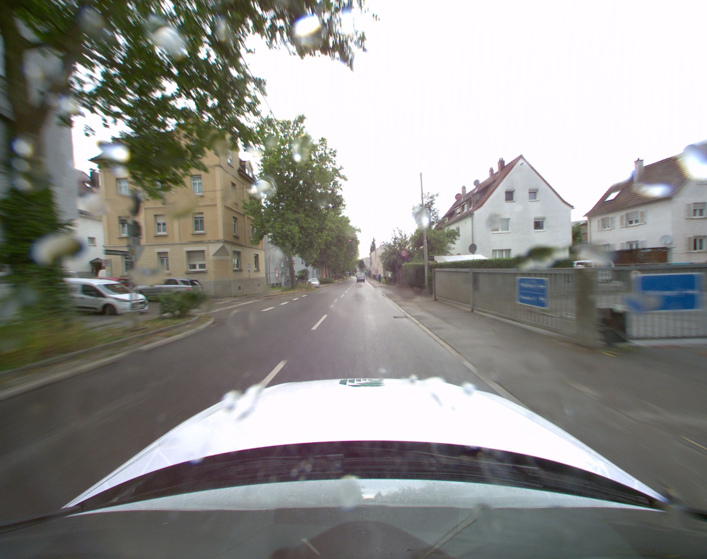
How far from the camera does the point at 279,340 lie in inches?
268

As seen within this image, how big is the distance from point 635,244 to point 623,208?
382 cm

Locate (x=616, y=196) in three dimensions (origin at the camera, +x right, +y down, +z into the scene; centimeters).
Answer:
(2822, -876, 2849)

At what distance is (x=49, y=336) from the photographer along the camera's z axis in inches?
196

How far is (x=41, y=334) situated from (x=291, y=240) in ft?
59.0

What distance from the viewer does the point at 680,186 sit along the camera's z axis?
2228 centimetres

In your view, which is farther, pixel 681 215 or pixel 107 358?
pixel 681 215

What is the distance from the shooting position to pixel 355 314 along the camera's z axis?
36.5 feet

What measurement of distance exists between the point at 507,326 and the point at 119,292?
14824mm

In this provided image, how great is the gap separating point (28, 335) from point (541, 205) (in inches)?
1234

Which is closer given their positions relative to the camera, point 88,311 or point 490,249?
point 88,311

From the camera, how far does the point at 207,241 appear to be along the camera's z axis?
927 inches

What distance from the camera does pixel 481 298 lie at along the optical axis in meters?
9.63

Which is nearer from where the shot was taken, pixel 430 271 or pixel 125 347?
pixel 125 347

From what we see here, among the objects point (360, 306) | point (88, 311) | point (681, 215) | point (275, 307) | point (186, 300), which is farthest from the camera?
point (681, 215)

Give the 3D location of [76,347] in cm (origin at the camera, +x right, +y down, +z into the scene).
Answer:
(-532, 129, 531)

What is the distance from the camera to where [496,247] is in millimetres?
24990

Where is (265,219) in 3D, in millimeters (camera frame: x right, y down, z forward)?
(-6957, -4645, 21461)

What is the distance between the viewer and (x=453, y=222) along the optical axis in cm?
3062

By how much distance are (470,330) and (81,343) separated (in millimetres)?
8515

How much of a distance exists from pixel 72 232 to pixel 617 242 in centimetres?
3998

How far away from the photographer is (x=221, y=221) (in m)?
23.4

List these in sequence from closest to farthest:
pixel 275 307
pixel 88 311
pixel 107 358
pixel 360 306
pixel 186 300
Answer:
1. pixel 107 358
2. pixel 88 311
3. pixel 186 300
4. pixel 360 306
5. pixel 275 307
